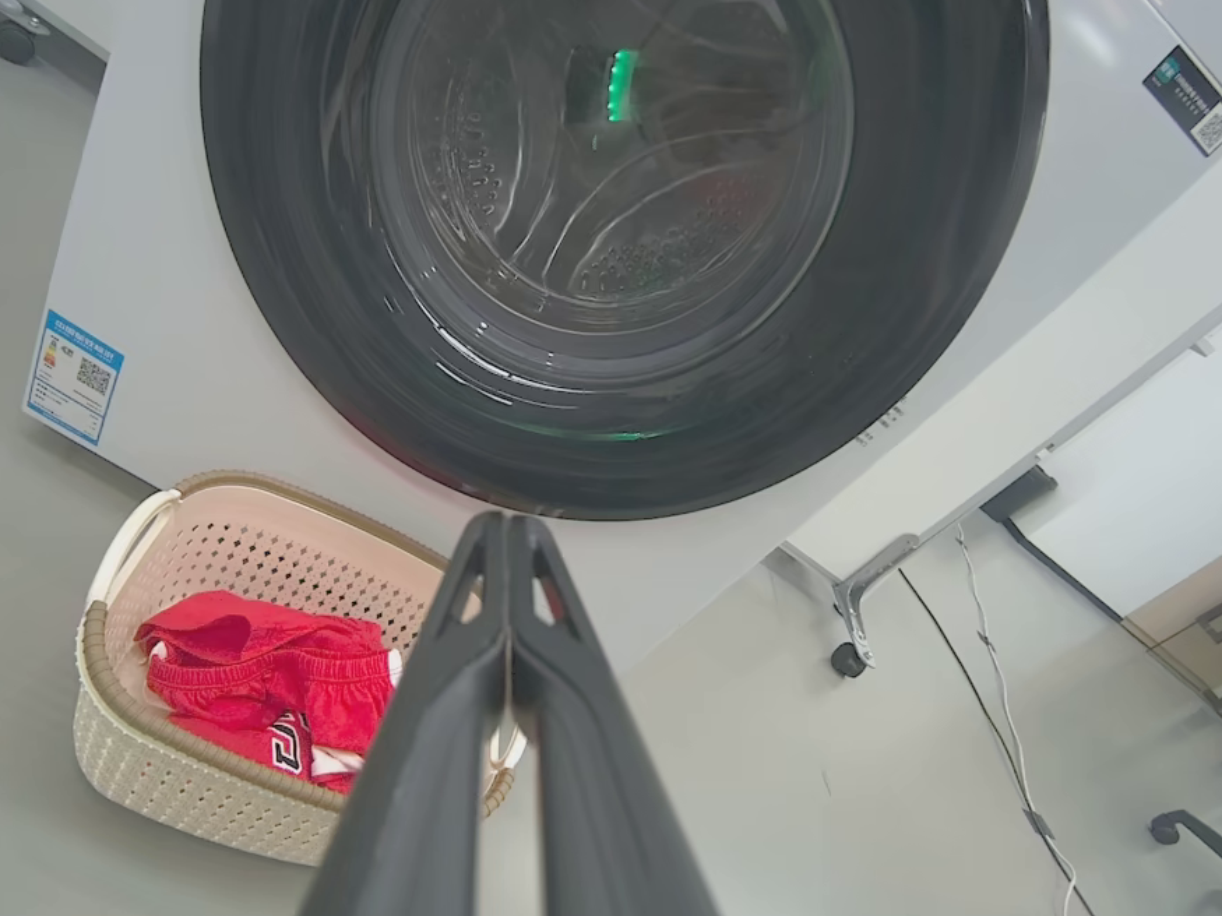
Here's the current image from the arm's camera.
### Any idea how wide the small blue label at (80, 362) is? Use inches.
2.6

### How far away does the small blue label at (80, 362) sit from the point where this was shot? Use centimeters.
52.7

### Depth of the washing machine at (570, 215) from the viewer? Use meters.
0.465

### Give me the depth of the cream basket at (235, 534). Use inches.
20.1

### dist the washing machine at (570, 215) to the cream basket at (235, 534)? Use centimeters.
33.8

